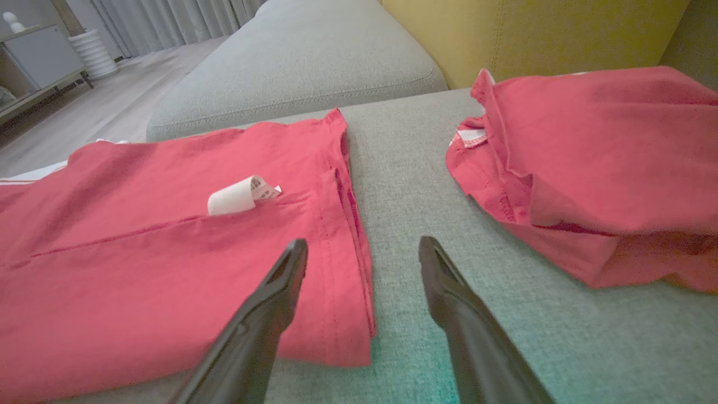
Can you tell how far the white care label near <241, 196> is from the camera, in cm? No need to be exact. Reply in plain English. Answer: In camera coordinates, the white care label near <241, 196> has a depth of 15 cm.
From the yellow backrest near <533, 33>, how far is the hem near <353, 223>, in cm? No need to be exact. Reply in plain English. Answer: The vector from the yellow backrest near <533, 33> to the hem near <353, 223> has a length of 41 cm.
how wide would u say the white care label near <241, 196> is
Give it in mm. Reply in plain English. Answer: The real width of the white care label near <241, 196> is roughly 16 mm.
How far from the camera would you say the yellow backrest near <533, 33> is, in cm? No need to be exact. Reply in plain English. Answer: Measured from the camera, the yellow backrest near <533, 33> is 37 cm away.
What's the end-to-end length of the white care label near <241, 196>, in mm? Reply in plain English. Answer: The object referred to as the white care label near <241, 196> is roughly 36 mm long.
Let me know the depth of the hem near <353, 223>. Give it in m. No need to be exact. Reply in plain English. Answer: The hem near <353, 223> sits 0.15 m from the camera.
